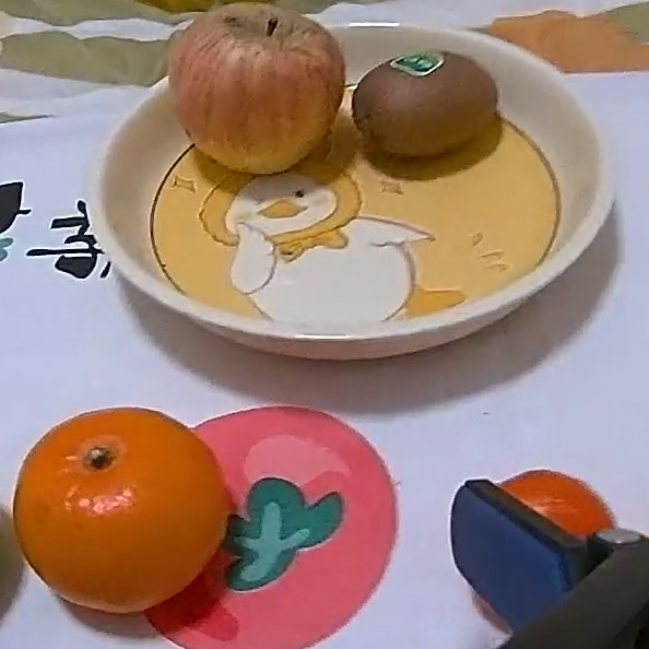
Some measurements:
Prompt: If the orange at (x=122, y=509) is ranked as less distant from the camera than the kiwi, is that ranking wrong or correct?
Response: correct

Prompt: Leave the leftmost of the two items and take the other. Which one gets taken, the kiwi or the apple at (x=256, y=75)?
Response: the kiwi

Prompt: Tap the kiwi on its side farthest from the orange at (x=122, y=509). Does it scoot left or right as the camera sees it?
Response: left

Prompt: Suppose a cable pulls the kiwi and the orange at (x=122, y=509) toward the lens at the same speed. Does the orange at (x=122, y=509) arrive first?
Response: yes

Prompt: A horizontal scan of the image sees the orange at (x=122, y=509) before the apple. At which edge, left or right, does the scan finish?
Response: right

